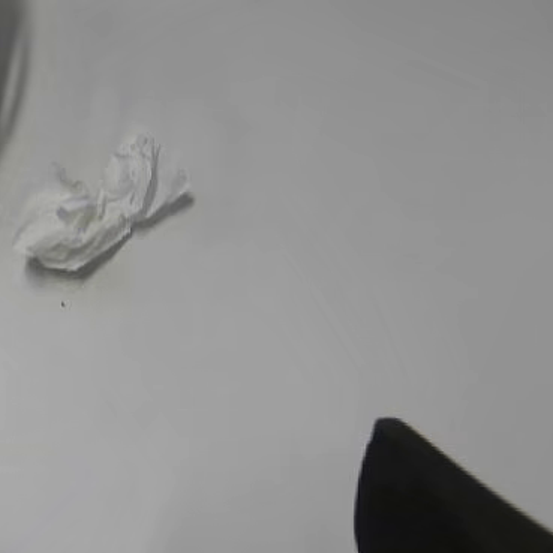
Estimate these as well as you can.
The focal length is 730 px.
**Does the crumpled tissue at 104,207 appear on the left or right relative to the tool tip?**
Left.

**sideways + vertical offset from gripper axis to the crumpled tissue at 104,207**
Left 0.032 meters; down 0.027 meters.

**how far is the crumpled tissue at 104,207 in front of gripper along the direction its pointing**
0.280 meters.

